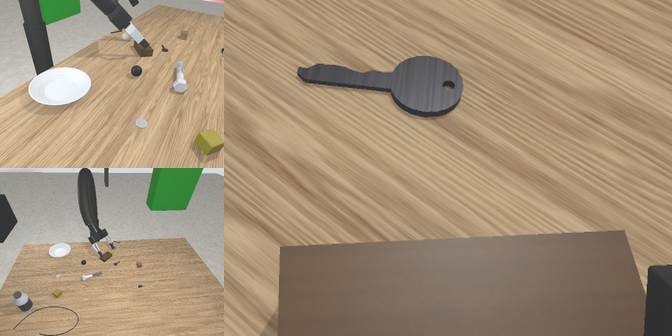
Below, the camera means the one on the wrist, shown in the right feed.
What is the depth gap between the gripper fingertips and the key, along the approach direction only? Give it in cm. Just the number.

8.7

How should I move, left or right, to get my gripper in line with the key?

right

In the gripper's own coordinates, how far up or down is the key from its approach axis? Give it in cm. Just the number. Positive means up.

3.6

